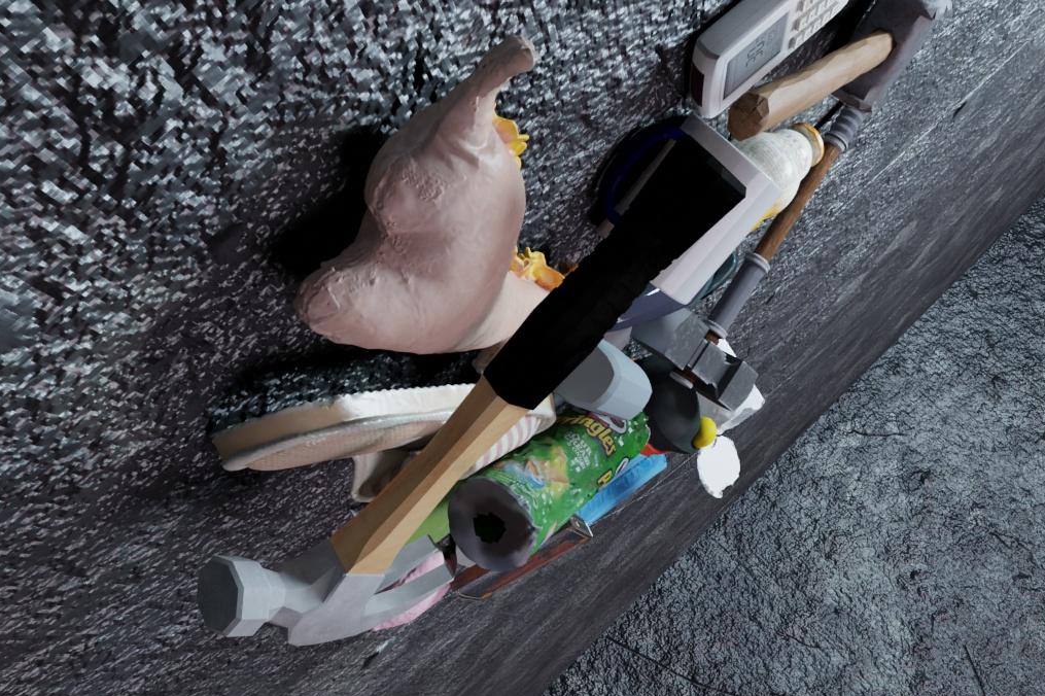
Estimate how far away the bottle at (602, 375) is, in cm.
70.8
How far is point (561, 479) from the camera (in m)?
0.704
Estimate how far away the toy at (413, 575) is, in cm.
83.1
